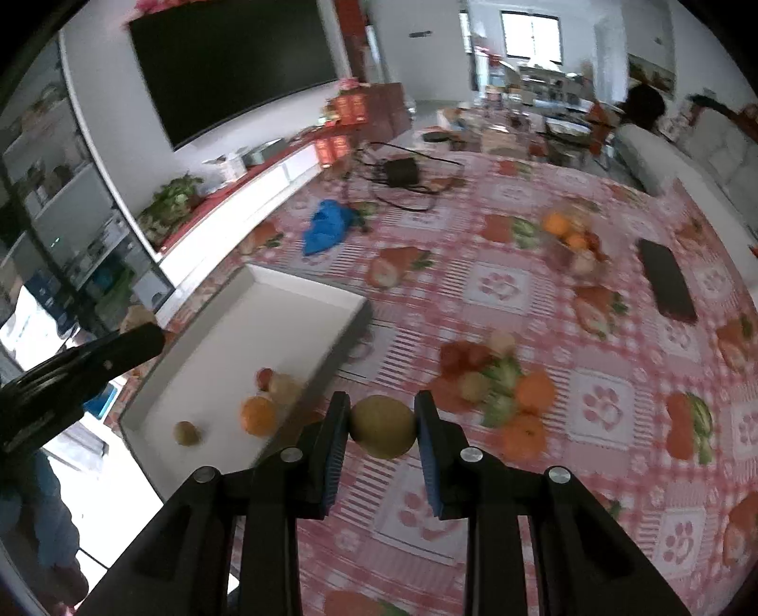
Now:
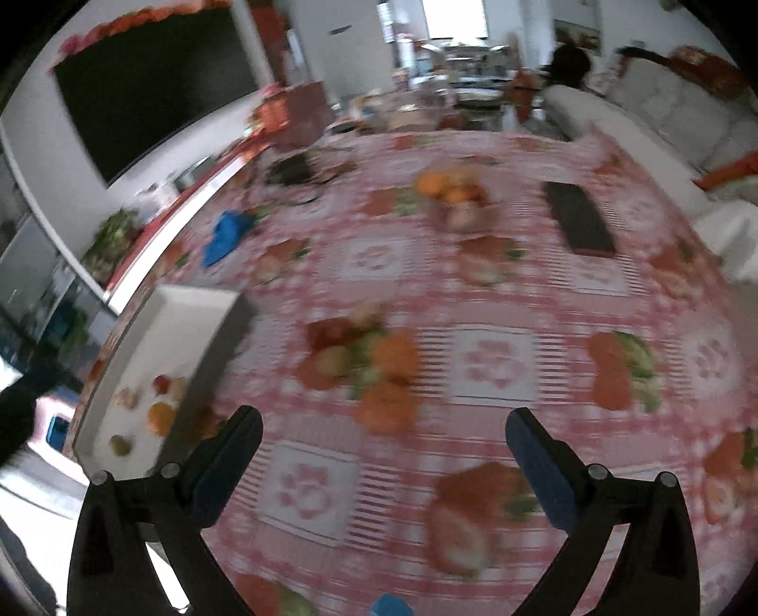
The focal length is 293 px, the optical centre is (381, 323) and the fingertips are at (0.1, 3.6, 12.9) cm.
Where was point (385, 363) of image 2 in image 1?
[527, 397]
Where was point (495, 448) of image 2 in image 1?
[598, 481]
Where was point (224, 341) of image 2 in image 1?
[345, 344]
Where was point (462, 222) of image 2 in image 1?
[583, 270]
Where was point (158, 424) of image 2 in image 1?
[257, 422]
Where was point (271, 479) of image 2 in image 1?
[391, 498]
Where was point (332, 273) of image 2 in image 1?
[459, 294]
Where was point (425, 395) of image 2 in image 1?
[550, 429]
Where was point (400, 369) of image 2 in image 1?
[539, 404]
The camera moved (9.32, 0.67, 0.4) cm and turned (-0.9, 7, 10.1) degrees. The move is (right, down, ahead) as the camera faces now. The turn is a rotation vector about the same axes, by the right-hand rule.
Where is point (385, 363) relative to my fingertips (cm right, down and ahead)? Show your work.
Match in image 1: (527, 397)
Lens distortion: too large to triangulate
Depth ≈ 20.9 cm
Right of the camera = (x - centre x) × depth / focal length = (385 - 381) × 20.9 / 293 = 0.3 cm
Down from the camera = (y - centre y) × depth / focal length = (363 - 323) × 20.9 / 293 = 2.9 cm
From the fingertips = (right, down, depth) - fingertips = (0.3, 2.9, 20.9) - (0.1, 3.6, 12.9) = (0.2, -0.7, 8.0) cm
Is that point where the fingertips would close? no
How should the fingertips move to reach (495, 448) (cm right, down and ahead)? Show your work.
Match in image 1: (598, 481)
Lens distortion: too large to triangulate
Depth ≈ 18.1 cm
Right of the camera ≈ 8.0 cm
Down from the camera ≈ 8.8 cm
From the fingertips = (right, down, depth) - fingertips = (8.0, 8.8, 18.1) - (0.1, 3.6, 12.9) = (7.9, 5.2, 5.2) cm
Is that point where the fingertips would close? no
